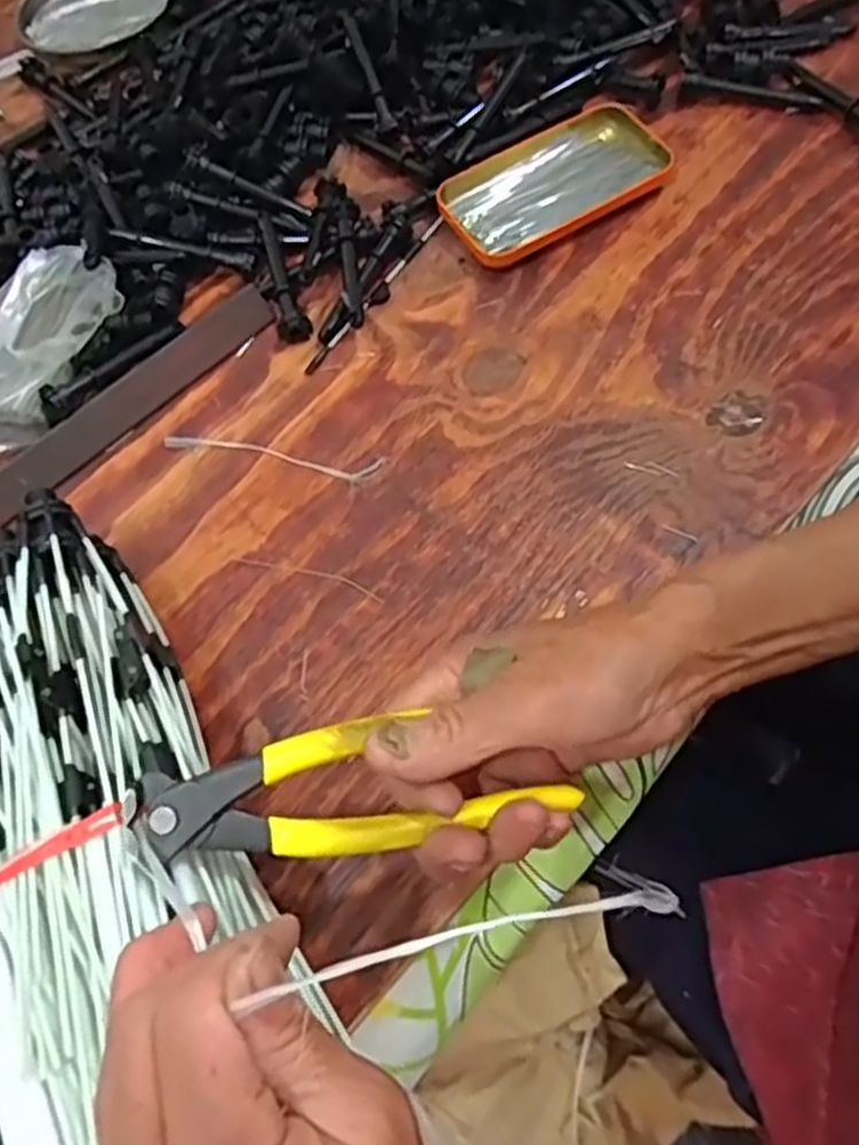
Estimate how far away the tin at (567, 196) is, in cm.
53.4
